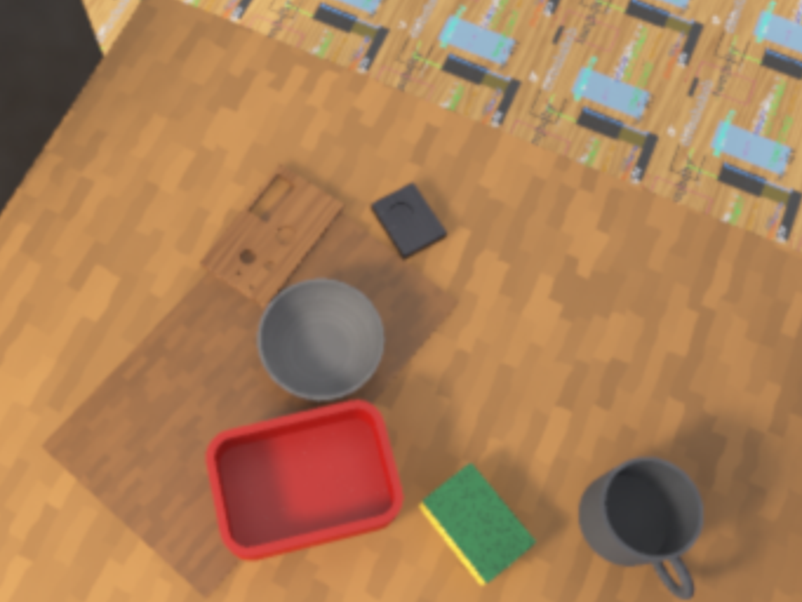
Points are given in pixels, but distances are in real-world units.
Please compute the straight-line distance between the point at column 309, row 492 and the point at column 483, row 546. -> 171 millimetres
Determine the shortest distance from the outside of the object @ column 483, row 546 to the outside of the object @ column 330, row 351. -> 120 millimetres
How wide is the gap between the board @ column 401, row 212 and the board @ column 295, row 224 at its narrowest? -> 28 millimetres
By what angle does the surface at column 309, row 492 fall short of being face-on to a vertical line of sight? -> 0°
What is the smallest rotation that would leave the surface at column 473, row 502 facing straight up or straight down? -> 0°
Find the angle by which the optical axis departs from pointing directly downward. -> 20°
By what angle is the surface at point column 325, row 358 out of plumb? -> 90°
